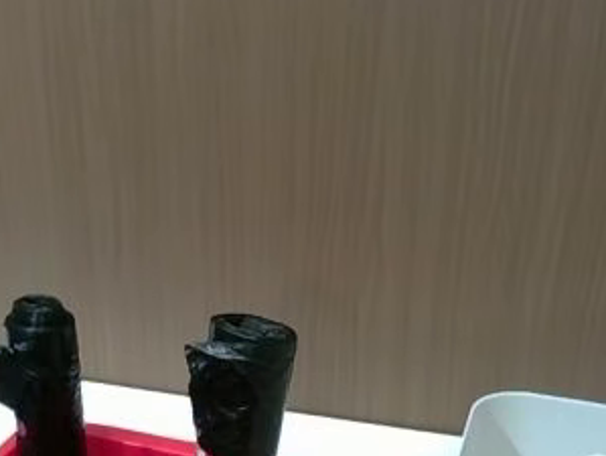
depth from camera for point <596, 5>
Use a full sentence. The distance between the camera and point <596, 5> comes out to 52.1 cm.
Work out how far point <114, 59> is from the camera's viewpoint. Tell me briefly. Looking through the camera, point <114, 59> is about 59.1 cm away.
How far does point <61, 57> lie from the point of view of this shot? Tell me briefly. The picture puts point <61, 57> at a depth of 59.9 cm.
